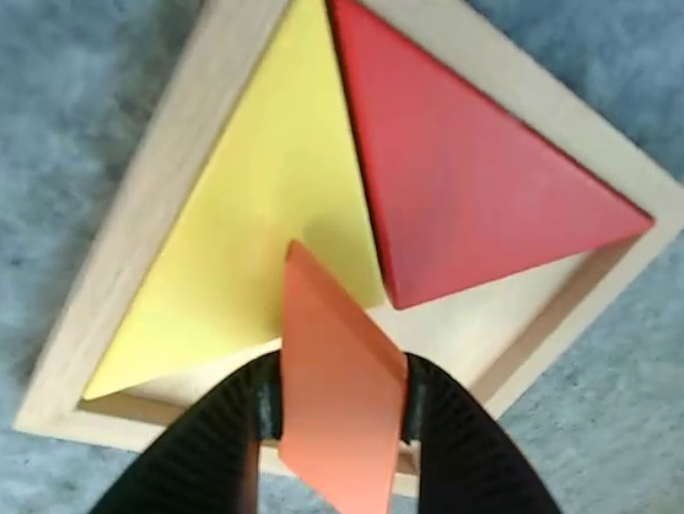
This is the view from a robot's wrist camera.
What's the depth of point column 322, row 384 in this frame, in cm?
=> Roughly 11.2 centimeters.
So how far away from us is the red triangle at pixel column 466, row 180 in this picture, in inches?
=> About 4.4 inches.
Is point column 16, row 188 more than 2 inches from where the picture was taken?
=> Yes.
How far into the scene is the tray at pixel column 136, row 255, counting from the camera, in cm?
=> Maybe 10.5 centimeters.
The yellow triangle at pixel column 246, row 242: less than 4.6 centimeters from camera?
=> No.
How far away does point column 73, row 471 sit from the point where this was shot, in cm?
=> Approximately 14.1 centimeters.
